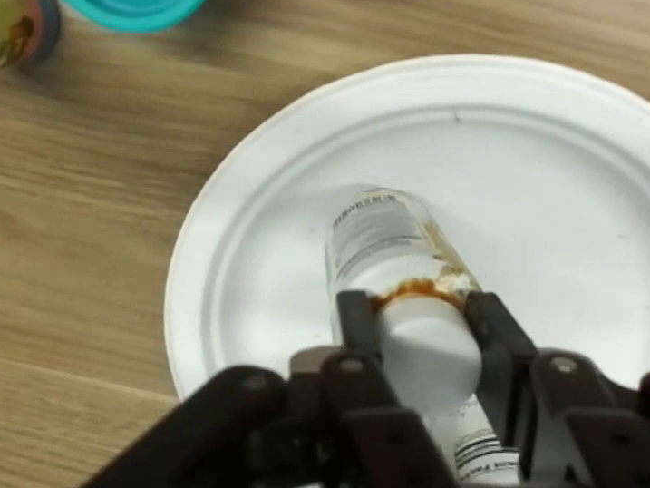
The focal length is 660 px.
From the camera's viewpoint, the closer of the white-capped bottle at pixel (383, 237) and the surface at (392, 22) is the white-capped bottle at pixel (383, 237).
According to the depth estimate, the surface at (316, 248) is two hundred fifty-eight millimetres from the camera.
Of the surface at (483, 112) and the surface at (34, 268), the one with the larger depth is the surface at (34, 268).
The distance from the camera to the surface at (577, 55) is two hundred twenty-eight millimetres.
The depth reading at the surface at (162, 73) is two hundred thirty-nine millimetres.
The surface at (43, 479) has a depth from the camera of three hundred eighteen millimetres.
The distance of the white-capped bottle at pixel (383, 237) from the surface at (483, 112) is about sixty millimetres.
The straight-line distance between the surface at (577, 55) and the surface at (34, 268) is two hundred twenty-three millimetres.
